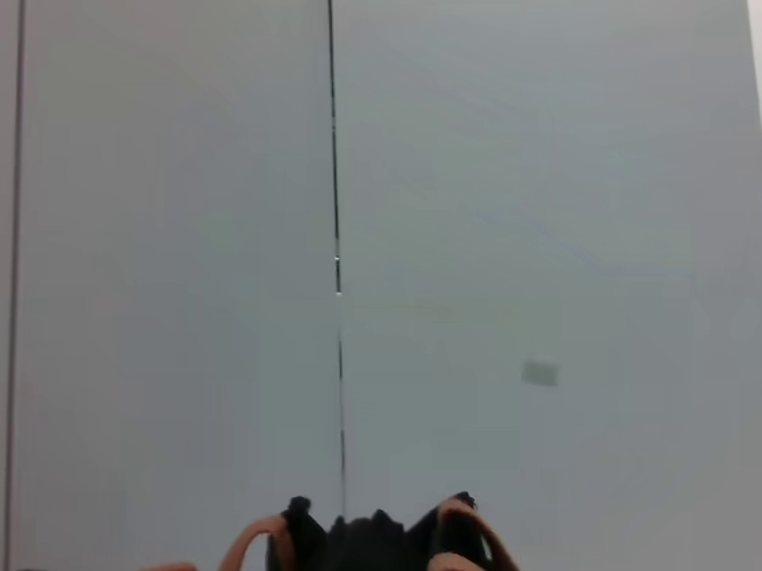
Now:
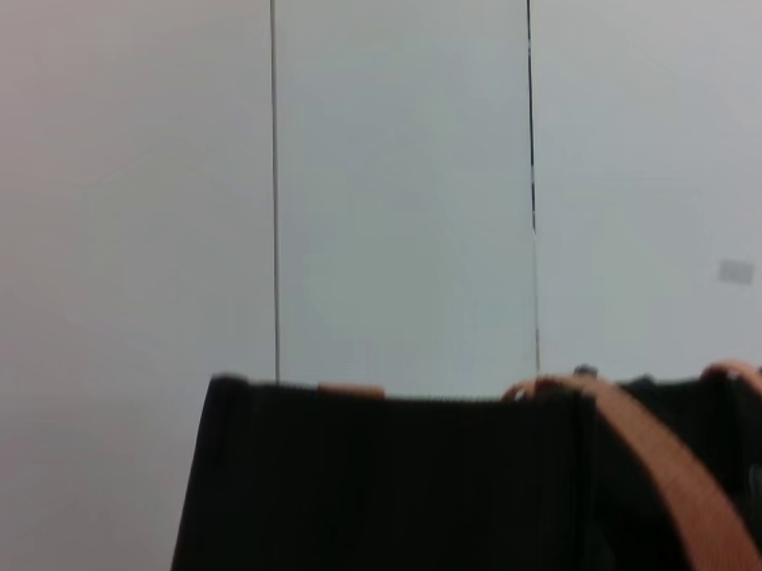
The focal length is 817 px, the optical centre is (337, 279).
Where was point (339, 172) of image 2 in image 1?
[108, 247]
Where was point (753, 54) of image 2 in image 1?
[560, 142]
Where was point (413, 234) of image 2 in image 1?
[202, 320]
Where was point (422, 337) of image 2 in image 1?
[210, 442]
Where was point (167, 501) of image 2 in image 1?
out of view
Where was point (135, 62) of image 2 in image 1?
out of view
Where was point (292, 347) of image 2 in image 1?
[31, 468]
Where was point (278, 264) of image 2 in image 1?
[17, 361]
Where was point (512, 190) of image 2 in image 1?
[320, 270]
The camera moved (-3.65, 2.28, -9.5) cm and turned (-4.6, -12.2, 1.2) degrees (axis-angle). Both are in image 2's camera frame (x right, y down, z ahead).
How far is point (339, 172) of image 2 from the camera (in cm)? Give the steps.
In image 1: (108, 247)
Lens distortion: small
Without the rotation = (108, 247) rotated by (4.6, 12.2, -1.2) degrees = (286, 186)
Parallax in x = 286 - 339 = -53 px
Pixels from centre = 286 - 337 = -51 px
Depth = (focal length * move right - pixels from centre * move ahead) / parallax = (817 * (-3.65) - (-51) * (-9.5)) / (-53) = (-2982.05 - 484.5) / (-53) = -3466.55 / (-53) = 65.4 cm
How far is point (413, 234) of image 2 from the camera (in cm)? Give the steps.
In image 1: (202, 320)
Lens distortion: small
Without the rotation = (202, 320) rotated by (4.6, 12.2, -1.2) degrees = (378, 255)
Parallax in x = 378 - 413 = -35 px
Pixels from centre = 378 - 337 = 41 px
Depth = (focal length * move right - pixels from centre * move ahead) / parallax = (817 * (-3.65) - 41 * (-9.5)) / (-35) = (-2982.05 - (-389.5)) / (-35) = -2592.55 / (-35) = 74.1 cm
